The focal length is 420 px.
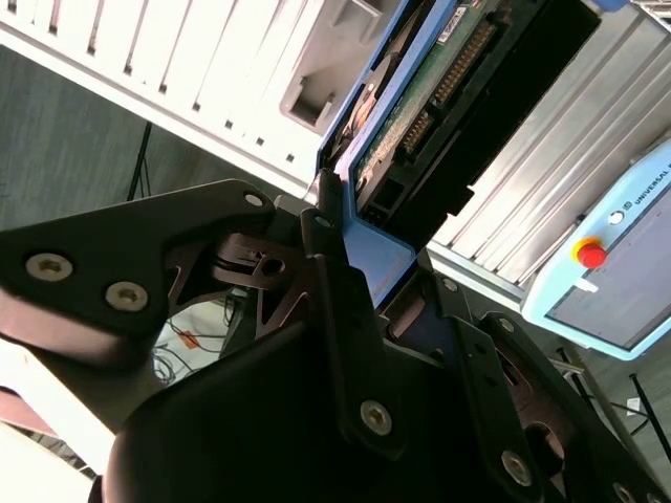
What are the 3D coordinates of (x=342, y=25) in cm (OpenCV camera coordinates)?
(0.8, -22.3, 41.1)

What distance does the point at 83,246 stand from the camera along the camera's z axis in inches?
2.87

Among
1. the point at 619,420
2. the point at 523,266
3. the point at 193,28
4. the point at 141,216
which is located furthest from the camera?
the point at 619,420

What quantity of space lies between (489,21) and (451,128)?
2.8cm

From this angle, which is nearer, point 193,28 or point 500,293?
point 193,28

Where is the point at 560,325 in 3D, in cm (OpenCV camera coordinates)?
(31.2, 10.6, 56.8)

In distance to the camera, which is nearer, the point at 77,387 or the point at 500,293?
the point at 77,387

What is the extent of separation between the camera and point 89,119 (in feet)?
4.24

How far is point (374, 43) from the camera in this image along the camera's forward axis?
42.0 cm

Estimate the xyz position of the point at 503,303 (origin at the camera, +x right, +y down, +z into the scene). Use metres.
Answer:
(0.245, 0.079, 0.599)

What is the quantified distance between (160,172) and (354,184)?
1362 mm

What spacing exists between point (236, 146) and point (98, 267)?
1.463 feet

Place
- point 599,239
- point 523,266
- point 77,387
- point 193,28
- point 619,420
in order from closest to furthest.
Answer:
point 77,387 < point 193,28 < point 599,239 < point 523,266 < point 619,420

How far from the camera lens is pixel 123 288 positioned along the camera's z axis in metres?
0.07

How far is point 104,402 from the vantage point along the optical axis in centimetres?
6.4

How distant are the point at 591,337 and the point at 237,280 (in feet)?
2.05

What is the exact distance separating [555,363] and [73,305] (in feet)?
6.04

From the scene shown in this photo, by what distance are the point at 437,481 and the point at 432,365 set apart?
29mm

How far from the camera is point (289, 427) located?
65mm

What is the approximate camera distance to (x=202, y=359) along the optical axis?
1623mm

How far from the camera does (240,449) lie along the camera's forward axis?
0.192 ft

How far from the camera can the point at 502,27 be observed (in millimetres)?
104

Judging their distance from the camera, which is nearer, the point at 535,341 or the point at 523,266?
the point at 523,266
